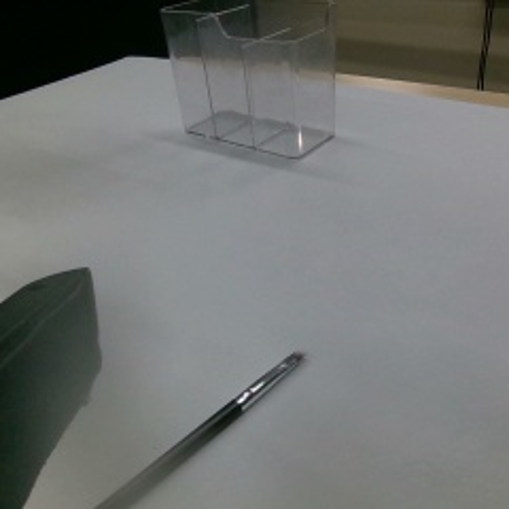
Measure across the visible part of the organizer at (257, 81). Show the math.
Actual size: about 13.2 cm
Edges: (174, 79), (334, 79)
Apparent size = 334 - 174 = 160 px
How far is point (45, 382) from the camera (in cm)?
6.9
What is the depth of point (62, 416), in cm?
7.3
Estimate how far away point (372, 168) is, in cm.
33.1
